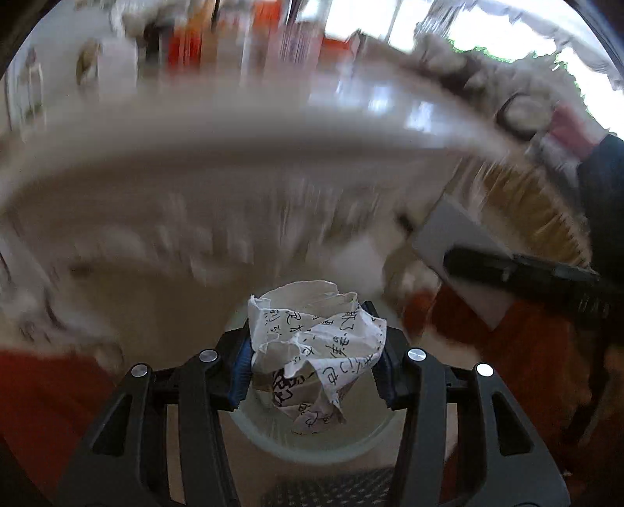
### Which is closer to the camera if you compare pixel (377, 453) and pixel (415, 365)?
pixel (415, 365)

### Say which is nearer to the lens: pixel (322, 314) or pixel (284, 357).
pixel (284, 357)

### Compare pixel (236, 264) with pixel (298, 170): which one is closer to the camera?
pixel (298, 170)

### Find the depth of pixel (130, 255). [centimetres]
18.2cm

